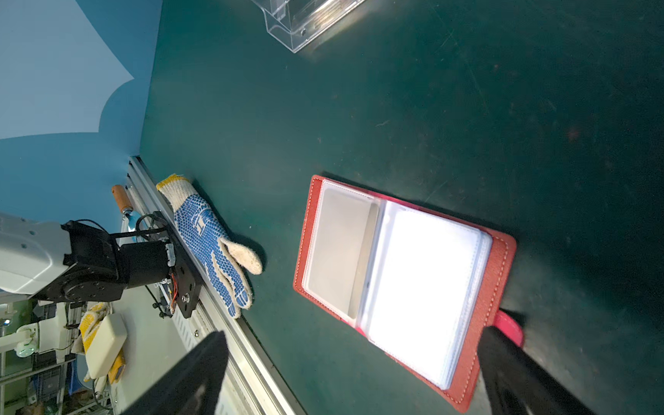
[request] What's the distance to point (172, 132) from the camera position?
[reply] 453 mm.
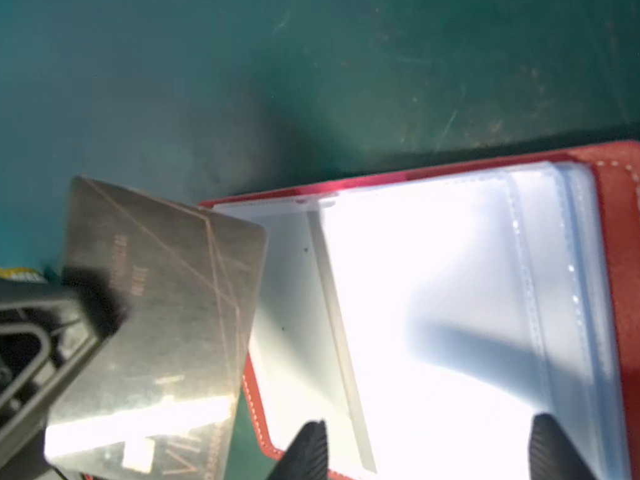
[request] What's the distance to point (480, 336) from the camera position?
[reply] 97 mm.
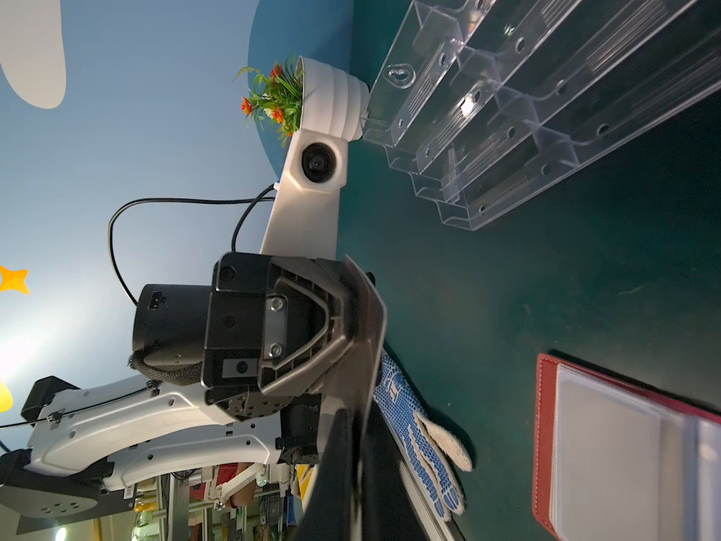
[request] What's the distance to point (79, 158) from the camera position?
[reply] 517 mm.
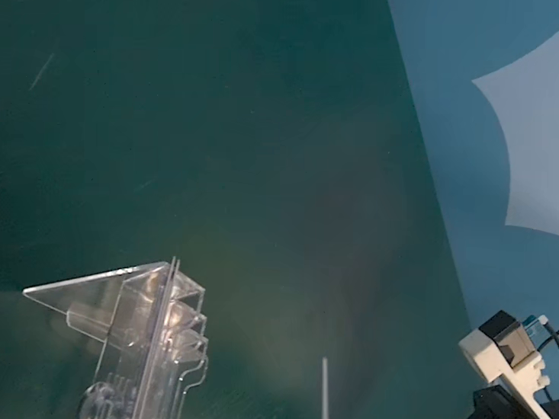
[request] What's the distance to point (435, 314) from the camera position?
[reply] 621 mm.
